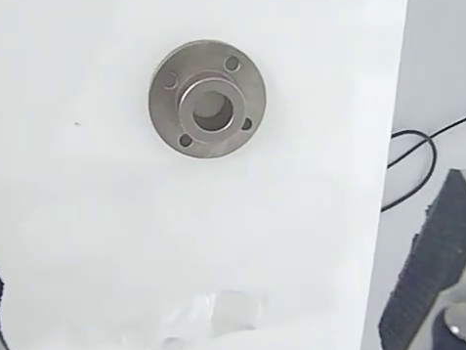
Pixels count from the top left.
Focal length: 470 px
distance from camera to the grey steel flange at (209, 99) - 21.4 centimetres.
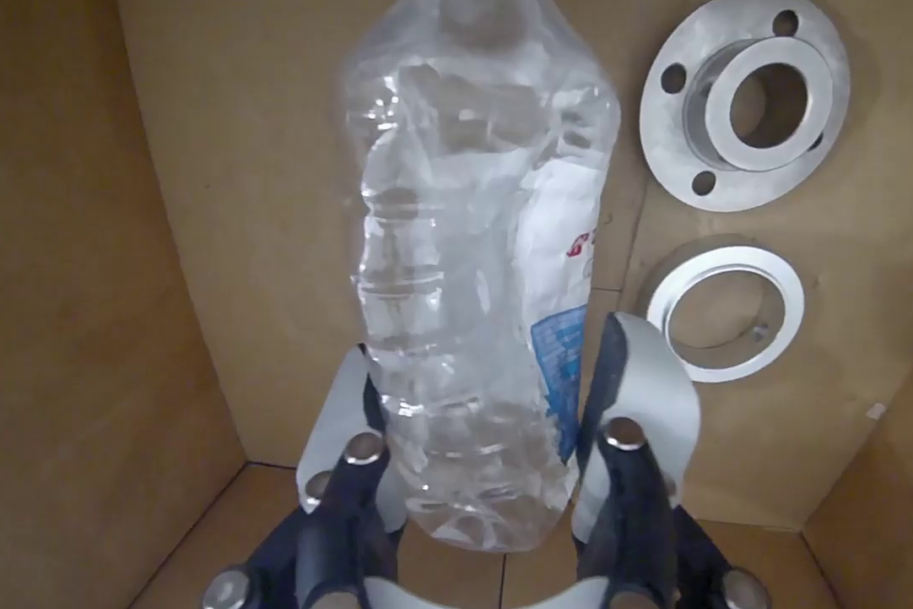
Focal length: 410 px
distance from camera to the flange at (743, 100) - 11.2 centimetres.
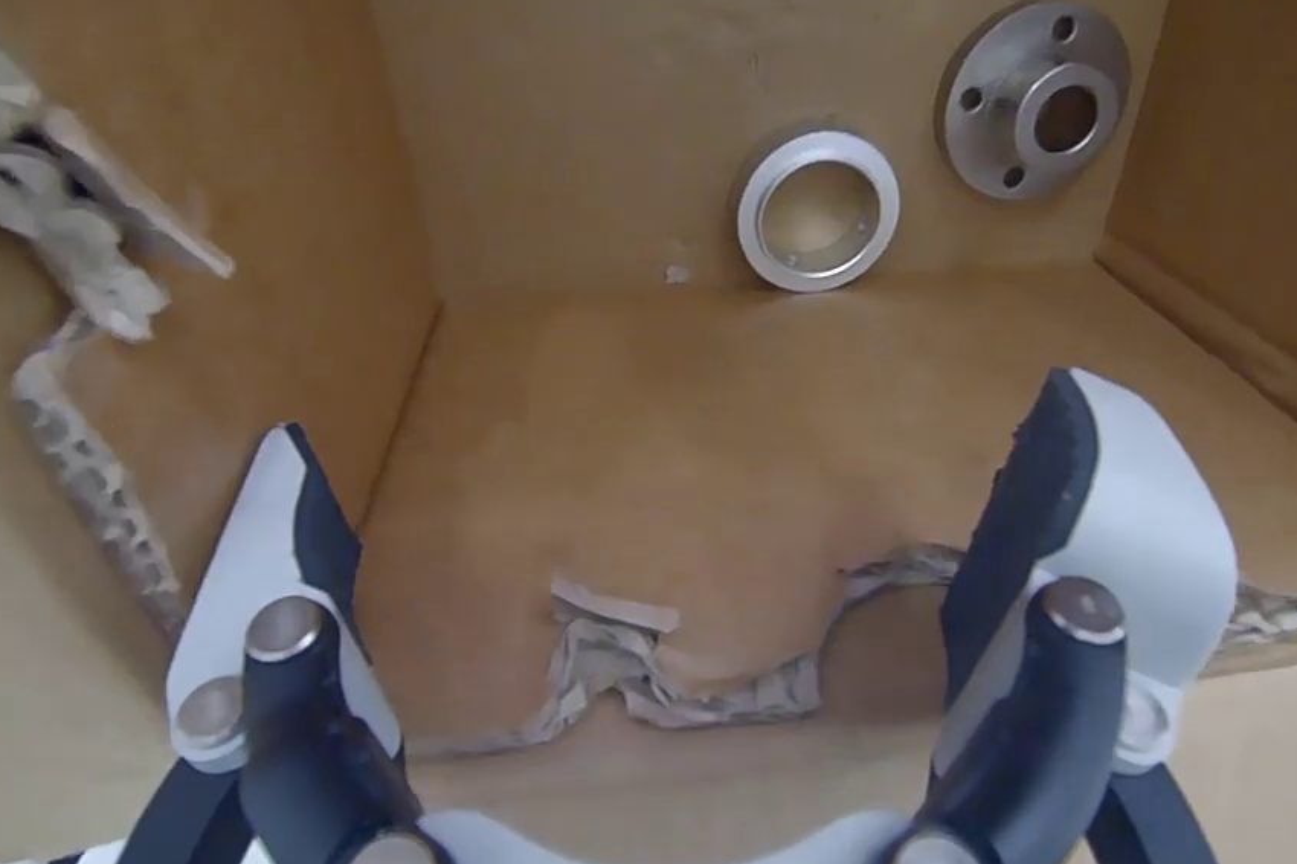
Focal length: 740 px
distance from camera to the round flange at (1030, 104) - 19.8 centimetres.
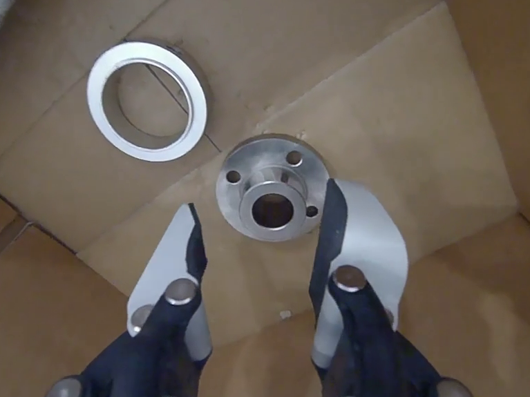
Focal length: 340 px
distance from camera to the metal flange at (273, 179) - 14.2 centimetres.
